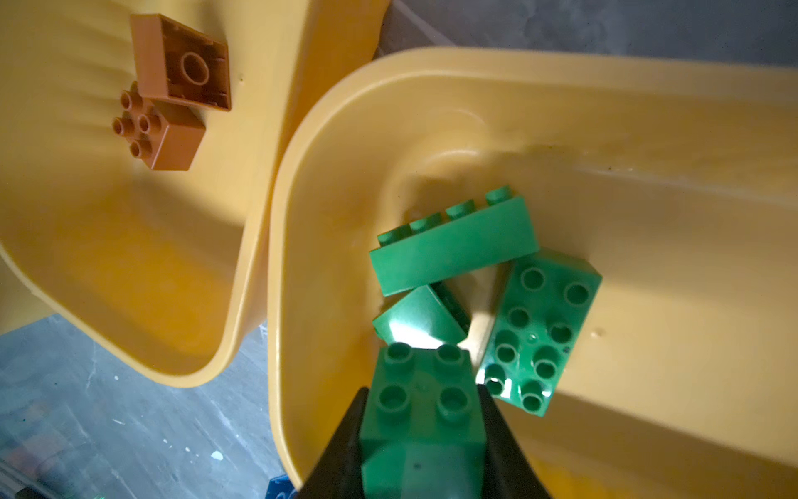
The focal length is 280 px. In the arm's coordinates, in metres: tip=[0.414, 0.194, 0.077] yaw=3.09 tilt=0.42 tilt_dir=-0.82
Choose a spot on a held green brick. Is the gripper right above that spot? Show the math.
Held green brick: at (421, 389)
Going straight down, the gripper lands at: (412, 399)
Offset right in the picture ≈ 0.005 m
Offset up in the picture ≈ 0.012 m
Picture right, in the arm's axes = (cos(yaw), sin(yaw)) = (cos(3.09), sin(3.09)) = (-0.999, 0.052)
Picture up, in the arm's axes = (-sin(yaw), cos(yaw)) = (-0.052, -0.999)
Move = offset right × picture right + offset up × picture up = 0.005 × (-0.999, 0.052) + 0.012 × (-0.052, -0.999) = (-0.006, -0.012) m
Goal = tip + move = (0.414, 0.194) + (-0.006, -0.012) = (0.408, 0.182) m
Length of the move = √((-0.006)² + (-0.012)²) = 0.013 m
Lined up (within 0.02 m)? 0.013 < 0.02, so yes
